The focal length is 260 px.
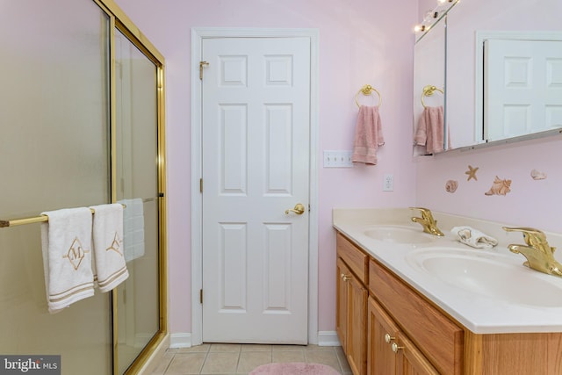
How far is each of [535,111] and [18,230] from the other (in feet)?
6.16

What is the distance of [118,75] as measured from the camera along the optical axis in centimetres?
136

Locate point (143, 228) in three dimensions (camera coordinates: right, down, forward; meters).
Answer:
(-0.83, 0.25, 1.58)

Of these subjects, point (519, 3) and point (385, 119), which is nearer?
point (519, 3)

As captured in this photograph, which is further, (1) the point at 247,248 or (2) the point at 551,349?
(1) the point at 247,248

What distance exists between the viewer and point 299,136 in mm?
1834

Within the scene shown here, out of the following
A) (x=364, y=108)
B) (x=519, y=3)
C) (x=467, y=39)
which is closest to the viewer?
(x=519, y=3)

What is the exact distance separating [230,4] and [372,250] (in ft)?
6.04

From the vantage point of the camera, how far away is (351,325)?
4.79 ft

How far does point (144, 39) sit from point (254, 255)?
151cm

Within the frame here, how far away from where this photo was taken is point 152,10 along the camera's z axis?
1.82 meters

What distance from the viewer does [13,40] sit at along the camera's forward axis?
84cm

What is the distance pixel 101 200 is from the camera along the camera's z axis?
1.20 meters

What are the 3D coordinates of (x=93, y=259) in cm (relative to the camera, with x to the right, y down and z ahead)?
(-74, 29, 104)

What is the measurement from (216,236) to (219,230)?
5 centimetres

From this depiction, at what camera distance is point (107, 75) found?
1234 millimetres

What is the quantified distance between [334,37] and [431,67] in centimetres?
67

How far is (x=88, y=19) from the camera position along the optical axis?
3.66 ft

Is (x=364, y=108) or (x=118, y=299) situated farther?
(x=364, y=108)

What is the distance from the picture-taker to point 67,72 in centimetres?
102

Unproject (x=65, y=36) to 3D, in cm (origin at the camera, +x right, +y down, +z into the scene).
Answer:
(-83, -58, 101)

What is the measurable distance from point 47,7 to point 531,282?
1896 mm

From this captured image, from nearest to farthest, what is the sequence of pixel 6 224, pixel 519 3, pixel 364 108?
1. pixel 6 224
2. pixel 519 3
3. pixel 364 108
